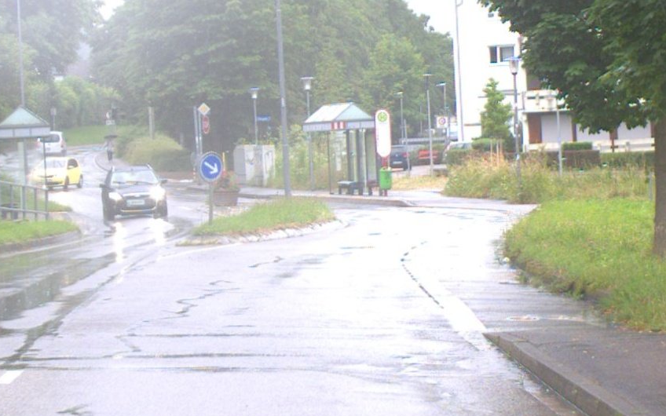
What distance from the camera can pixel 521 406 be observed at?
15.8 meters

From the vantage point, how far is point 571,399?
16.7 metres

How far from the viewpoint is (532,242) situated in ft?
127

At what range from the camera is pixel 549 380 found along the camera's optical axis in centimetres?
1768

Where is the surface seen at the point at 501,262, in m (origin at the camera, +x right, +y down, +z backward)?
(2.23, 0.72, -35.75)

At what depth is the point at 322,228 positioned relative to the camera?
48686 mm

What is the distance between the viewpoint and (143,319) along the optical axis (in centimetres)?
2339

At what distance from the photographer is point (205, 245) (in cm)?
4148

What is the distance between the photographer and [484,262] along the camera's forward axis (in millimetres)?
35789

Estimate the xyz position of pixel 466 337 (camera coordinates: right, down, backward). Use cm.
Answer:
(109, 105, -2211)

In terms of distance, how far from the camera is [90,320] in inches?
912

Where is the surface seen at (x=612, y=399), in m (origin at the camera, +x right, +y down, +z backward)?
(1.60, 1.09, -15.45)

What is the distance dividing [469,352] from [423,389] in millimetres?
3346
